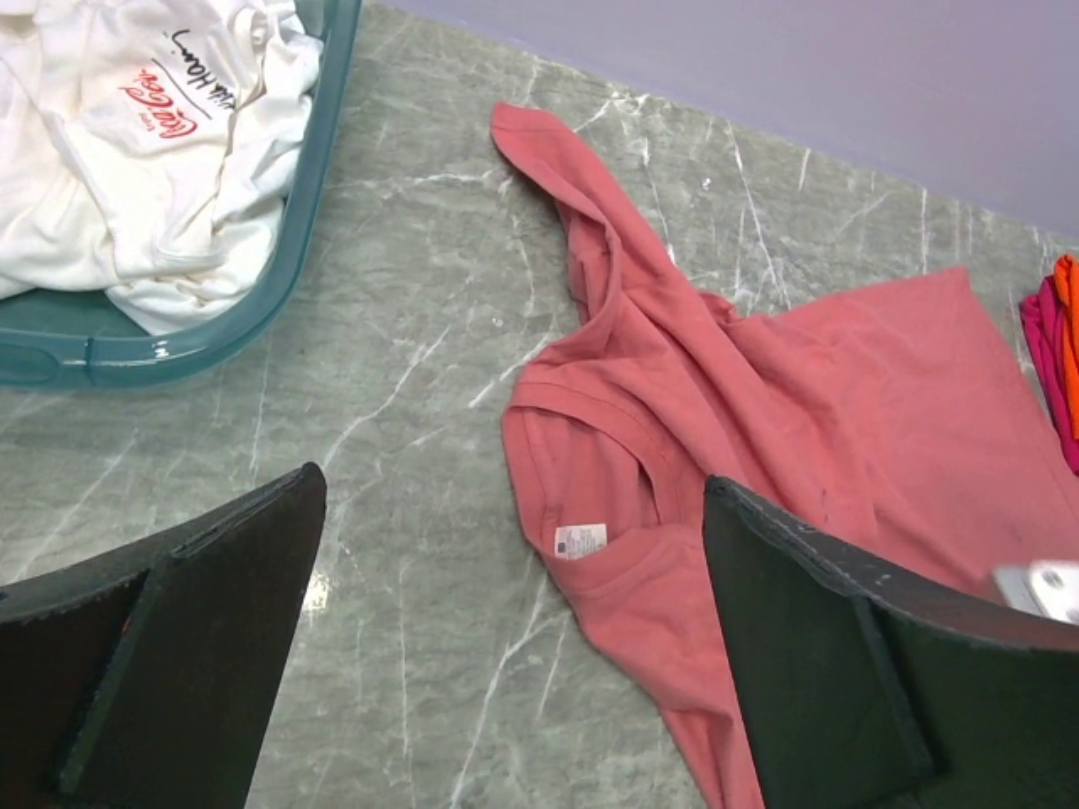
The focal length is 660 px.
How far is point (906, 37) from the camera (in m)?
0.545
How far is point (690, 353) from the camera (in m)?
0.460
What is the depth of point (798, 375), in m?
0.473
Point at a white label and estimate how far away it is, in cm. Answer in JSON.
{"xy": [575, 540], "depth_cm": 39.5}
